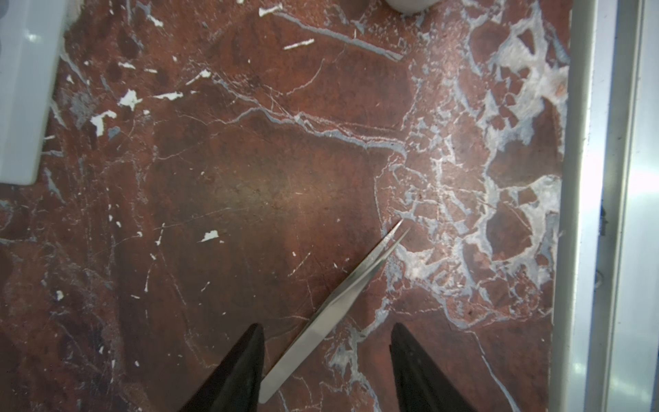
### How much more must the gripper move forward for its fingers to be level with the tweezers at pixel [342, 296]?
About 0.030m.

